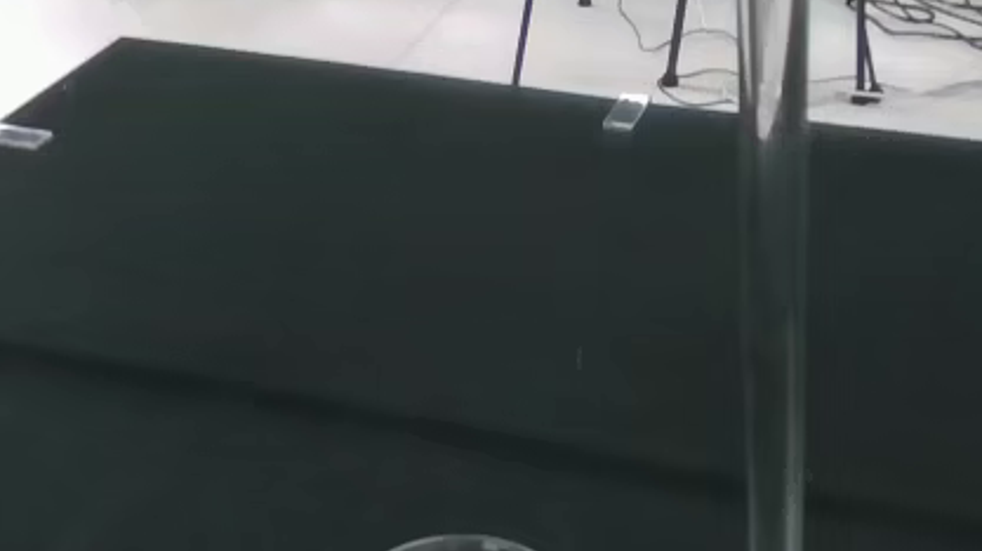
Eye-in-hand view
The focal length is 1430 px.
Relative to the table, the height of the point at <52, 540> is 0 mm.
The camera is 370 mm above the table.
